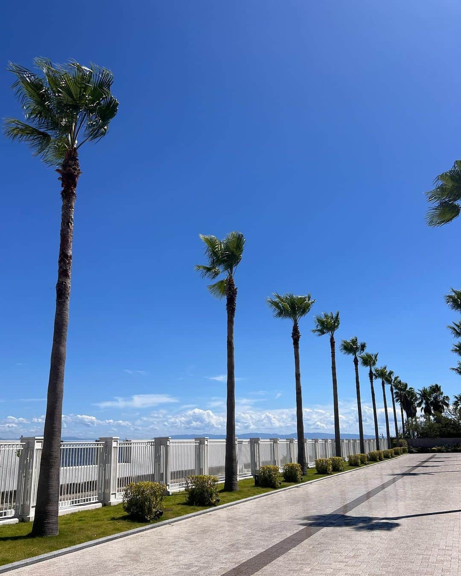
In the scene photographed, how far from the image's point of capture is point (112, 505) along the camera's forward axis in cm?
1484

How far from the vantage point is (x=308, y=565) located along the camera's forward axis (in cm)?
800

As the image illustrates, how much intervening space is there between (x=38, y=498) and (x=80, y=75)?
9.84m

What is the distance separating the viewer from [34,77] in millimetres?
12031

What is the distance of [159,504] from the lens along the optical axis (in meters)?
13.2

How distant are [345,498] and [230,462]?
469cm

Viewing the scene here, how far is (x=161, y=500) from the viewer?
44.0 feet

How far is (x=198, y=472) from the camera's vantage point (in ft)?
66.4

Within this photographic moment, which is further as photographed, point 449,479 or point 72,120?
point 449,479

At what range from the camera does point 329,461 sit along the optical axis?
29.2m

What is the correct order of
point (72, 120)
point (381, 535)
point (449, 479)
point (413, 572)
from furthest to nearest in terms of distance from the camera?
point (449, 479)
point (72, 120)
point (381, 535)
point (413, 572)

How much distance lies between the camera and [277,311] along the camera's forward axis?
3086cm

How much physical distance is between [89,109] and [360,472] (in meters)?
26.9

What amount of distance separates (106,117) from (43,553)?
33.5ft

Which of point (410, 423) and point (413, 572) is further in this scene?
point (410, 423)

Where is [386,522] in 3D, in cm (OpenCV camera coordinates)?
(382, 572, 1197)

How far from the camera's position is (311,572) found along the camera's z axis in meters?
7.55

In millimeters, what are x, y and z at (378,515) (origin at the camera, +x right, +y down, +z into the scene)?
(3937, 6061, 13047)

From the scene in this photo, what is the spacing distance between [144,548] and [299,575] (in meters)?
3.68

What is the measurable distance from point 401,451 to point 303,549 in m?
57.9

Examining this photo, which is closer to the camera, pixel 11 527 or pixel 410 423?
pixel 11 527

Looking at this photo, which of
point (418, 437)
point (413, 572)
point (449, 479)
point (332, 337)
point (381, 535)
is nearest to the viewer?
point (413, 572)

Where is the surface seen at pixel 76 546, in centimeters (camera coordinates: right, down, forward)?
(-303, 509, 964)
